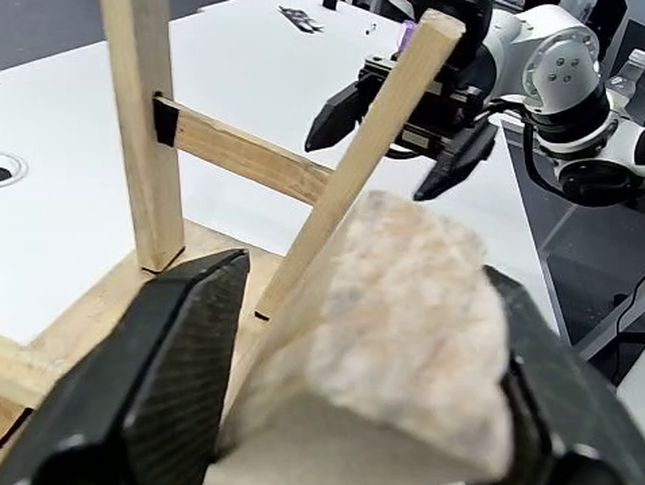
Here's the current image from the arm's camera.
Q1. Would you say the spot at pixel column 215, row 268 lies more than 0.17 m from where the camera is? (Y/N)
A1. N

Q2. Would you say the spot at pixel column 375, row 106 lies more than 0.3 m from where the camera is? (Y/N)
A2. N

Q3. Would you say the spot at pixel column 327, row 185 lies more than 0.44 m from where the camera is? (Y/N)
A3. N

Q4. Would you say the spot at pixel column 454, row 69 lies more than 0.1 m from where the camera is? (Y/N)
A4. Y

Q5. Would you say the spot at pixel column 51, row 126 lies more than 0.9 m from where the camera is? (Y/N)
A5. N

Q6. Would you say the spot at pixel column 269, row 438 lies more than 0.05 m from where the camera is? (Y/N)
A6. Y

